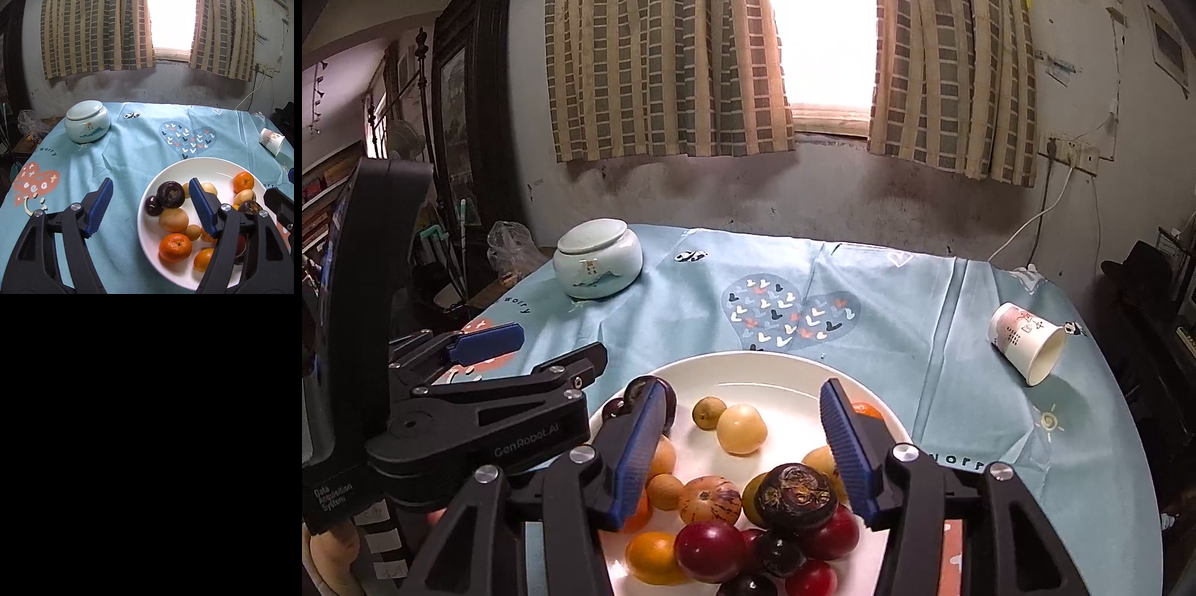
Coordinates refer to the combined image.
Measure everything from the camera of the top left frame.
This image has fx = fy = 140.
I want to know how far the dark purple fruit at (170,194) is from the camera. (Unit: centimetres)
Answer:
19.1
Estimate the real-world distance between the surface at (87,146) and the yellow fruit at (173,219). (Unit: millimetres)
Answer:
279
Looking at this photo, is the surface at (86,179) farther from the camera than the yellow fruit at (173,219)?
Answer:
yes
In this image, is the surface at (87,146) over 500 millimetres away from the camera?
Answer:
no
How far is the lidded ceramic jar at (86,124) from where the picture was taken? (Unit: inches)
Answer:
12.7
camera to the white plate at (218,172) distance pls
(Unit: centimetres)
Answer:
26.3
